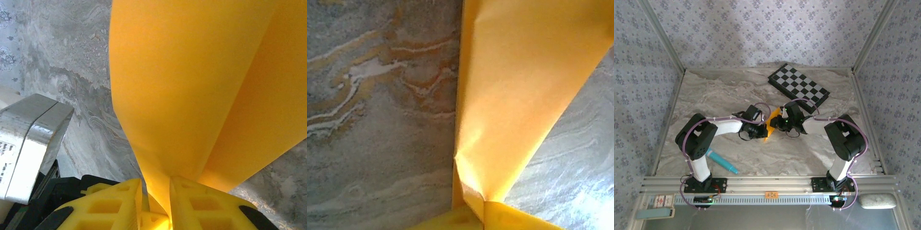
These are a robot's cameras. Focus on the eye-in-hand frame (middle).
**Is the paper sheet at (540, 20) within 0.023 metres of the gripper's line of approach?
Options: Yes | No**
No

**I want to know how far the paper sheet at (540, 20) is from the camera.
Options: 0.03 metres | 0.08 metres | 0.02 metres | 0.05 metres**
0.08 metres

